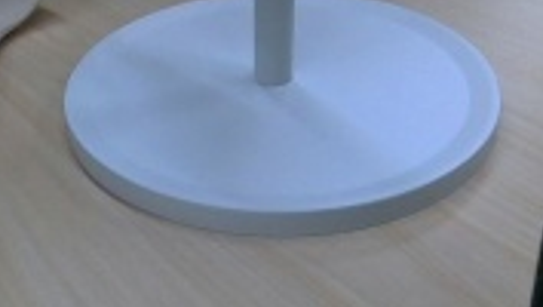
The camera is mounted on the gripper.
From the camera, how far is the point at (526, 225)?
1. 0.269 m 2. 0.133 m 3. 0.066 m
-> 1
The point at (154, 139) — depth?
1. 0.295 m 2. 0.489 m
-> 1
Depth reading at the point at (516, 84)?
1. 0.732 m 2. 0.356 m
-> 2
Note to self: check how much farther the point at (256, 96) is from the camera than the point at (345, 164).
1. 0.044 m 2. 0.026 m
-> 1
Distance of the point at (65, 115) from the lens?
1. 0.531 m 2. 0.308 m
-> 2
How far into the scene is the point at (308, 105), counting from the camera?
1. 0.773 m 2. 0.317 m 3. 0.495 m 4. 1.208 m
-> 2
